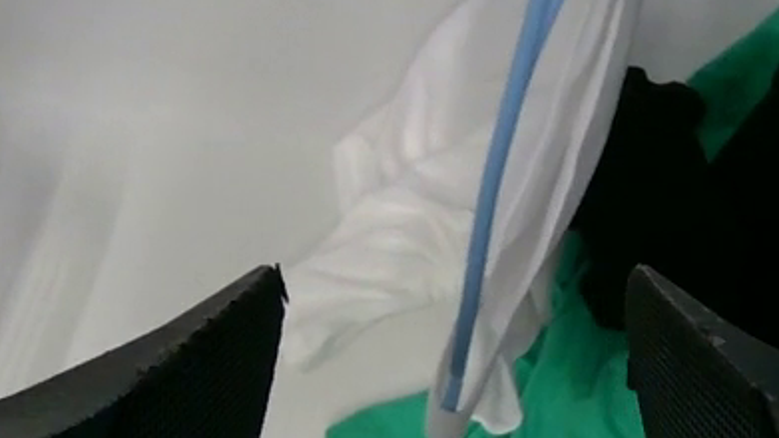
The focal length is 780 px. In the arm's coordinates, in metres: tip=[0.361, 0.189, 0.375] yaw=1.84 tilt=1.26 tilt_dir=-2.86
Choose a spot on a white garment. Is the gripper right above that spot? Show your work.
White garment: pixel (409, 168)
Going straight down, the gripper lands at: (478, 426)
Offset right in the picture ≈ -0.046 m
Offset up in the picture ≈ 0.170 m
Picture right, in the arm's axes = (cos(yaw), sin(yaw)) = (cos(1.84), sin(1.84)) = (-0.266, 0.964)
Picture up, in the arm's axes = (-sin(yaw), cos(yaw)) = (-0.964, -0.266)
Move = offset right * picture right + offset up * picture up = -0.046 * (-0.266, 0.964) + 0.170 * (-0.964, -0.266) = (-0.152, -0.090) m
Target = tip + move = (0.361, 0.189) + (-0.152, -0.090) = (0.209, 0.099) m
Distance to move = sqrt((-0.152)^2 + (-0.090)^2) = 0.177 m
Lined up (within 0.02 m)? 0.177 >= 0.02, so no
